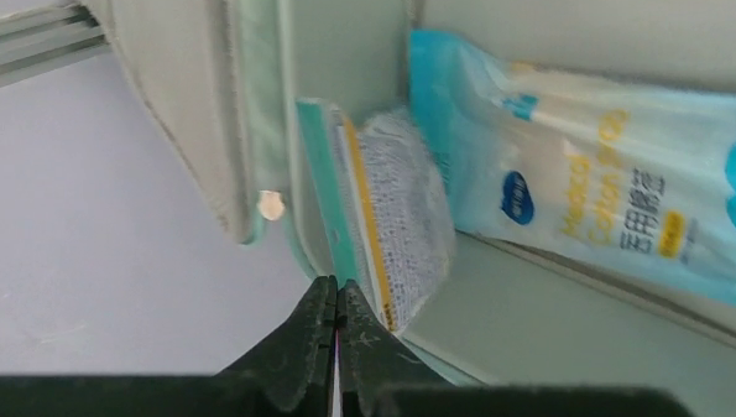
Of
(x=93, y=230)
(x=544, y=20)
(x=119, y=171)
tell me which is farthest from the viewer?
(x=119, y=171)

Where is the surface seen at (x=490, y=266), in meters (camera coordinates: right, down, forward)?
(0.052, 0.025, 0.232)

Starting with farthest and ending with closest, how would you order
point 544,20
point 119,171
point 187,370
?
point 119,171
point 187,370
point 544,20

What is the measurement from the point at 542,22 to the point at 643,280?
10.9 centimetres

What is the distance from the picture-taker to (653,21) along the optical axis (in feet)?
0.573

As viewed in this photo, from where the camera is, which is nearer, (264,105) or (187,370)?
(264,105)

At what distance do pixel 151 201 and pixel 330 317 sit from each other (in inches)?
11.17

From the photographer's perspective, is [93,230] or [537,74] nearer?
[537,74]

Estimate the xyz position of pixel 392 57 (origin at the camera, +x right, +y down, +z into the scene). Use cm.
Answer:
(1.0, -6.1, 21.8)

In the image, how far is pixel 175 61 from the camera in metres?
0.236

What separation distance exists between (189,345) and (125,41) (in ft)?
0.581

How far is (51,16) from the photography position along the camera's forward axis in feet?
1.323

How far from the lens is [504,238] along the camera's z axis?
0.781ft

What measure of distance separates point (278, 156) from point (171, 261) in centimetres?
17.5

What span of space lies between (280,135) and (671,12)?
132 millimetres

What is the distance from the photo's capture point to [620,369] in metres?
0.190

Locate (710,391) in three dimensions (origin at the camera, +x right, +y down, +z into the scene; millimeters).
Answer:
(117, 63, 185)

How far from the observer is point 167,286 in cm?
32.2

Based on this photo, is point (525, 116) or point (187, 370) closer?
point (525, 116)

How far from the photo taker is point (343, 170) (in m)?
0.168

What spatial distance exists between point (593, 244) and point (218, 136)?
0.152 m

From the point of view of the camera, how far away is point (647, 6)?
0.174 m

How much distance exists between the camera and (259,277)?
1.138 feet
